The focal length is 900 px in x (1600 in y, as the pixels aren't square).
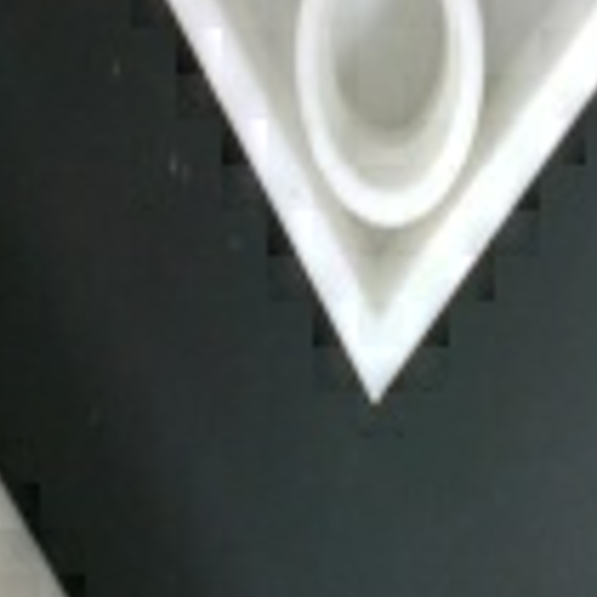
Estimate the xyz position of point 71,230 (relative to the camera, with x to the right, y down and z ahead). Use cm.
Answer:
(-4.6, -0.8, 19.1)

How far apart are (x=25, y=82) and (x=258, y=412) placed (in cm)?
5.9

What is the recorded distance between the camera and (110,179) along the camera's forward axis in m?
0.189

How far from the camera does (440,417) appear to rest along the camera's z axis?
19.1 centimetres

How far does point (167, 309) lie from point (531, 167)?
0.080 m

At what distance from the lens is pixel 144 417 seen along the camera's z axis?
19.6 cm

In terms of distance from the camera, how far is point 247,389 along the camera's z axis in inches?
7.60

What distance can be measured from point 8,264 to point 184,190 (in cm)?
3.7

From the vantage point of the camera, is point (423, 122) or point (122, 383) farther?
point (122, 383)

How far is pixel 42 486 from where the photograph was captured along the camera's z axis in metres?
0.200

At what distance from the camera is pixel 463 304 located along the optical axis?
0.611ft

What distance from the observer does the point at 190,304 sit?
191mm

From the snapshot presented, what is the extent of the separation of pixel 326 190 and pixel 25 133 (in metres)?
0.068

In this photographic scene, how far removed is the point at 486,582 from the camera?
0.196m

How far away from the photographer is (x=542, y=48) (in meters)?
0.160

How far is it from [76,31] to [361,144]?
5.9 cm

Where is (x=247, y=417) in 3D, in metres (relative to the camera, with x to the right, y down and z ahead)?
(-0.011, 0.014, 0.194)

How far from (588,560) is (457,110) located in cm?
7.6

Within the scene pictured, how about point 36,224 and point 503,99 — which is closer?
point 503,99

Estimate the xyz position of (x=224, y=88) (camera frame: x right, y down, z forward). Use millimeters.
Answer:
(-12, -20, 152)

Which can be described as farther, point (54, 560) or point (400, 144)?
point (54, 560)
